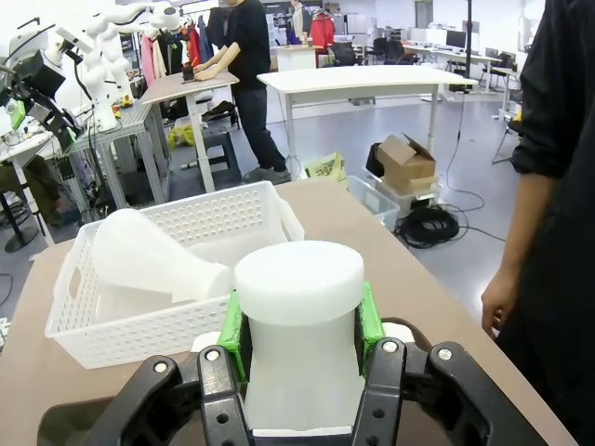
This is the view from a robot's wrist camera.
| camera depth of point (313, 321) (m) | 0.11 |
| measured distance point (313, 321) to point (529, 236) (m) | 0.48 |
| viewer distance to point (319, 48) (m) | 4.73 |
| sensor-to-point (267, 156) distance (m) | 2.50 |
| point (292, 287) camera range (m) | 0.11 |
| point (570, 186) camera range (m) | 0.28 |
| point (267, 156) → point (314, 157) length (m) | 0.53 |
